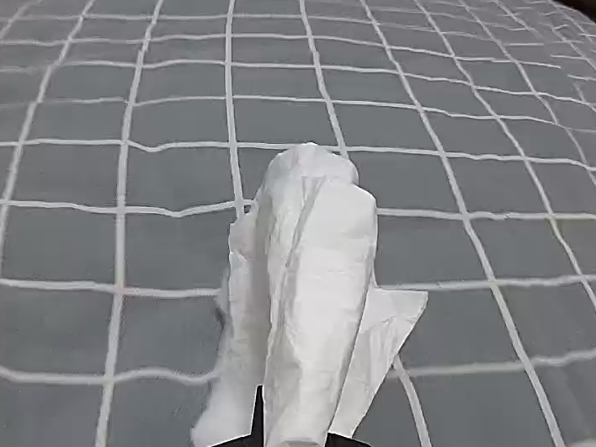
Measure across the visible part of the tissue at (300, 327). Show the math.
Physical size ≈ 4.7 cm
Endpoints: (225, 285), (385, 375)
Apparent size = √((385 − 225)² + (375 − 285)²) = 184 px
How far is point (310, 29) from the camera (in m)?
0.307
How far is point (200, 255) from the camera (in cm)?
18.8
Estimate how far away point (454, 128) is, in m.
0.254
